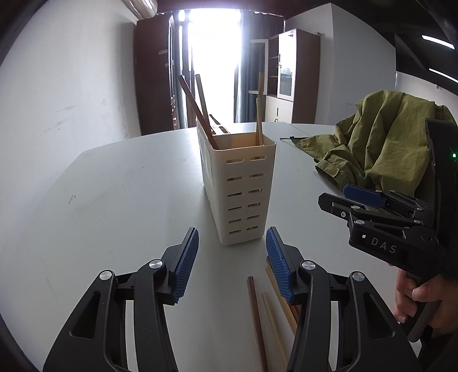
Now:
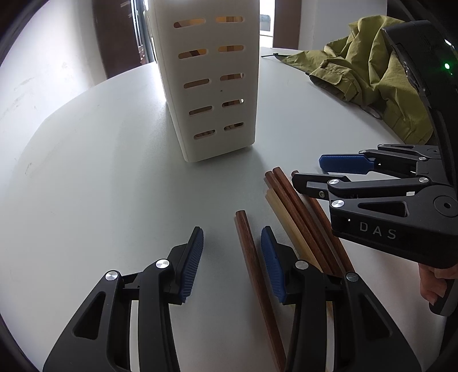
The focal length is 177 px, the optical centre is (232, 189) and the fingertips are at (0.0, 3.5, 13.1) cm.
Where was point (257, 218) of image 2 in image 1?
[260, 283]
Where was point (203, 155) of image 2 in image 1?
[231, 241]
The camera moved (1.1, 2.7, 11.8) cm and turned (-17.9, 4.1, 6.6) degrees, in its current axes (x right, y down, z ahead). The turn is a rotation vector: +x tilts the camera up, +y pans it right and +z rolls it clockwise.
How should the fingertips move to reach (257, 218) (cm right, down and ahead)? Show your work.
In image 1: (260, 283)
Lens distortion: too large to triangulate
Depth by eye ≈ 13.4 cm
Right of the camera = (x - centre x) · depth / focal length = (257 - 232) · 13.4 / 177 = 1.9 cm
Down from the camera = (y - centre y) · depth / focal length = (218 - 189) · 13.4 / 177 = 2.2 cm
From the fingertips = (right, down, depth) - fingertips = (1.9, 2.2, 13.4) - (0.0, 3.5, 13.1) = (1.9, -1.3, 0.3) cm
Between the fingers? maybe
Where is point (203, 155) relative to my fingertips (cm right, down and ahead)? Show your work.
In image 1: (231, 241)
Lens distortion: too large to triangulate
Depth by eye ≈ 16.1 cm
Right of the camera = (x - centre x) · depth / focal length = (203 - 232) · 16.1 / 177 = -2.6 cm
Down from the camera = (y - centre y) · depth / focal length = (155 - 189) · 16.1 / 177 = -3.1 cm
From the fingertips = (right, down, depth) - fingertips = (-2.6, -3.1, 16.1) - (0.0, 3.5, 13.1) = (-2.6, -6.6, 3.0) cm
Between the fingers? no
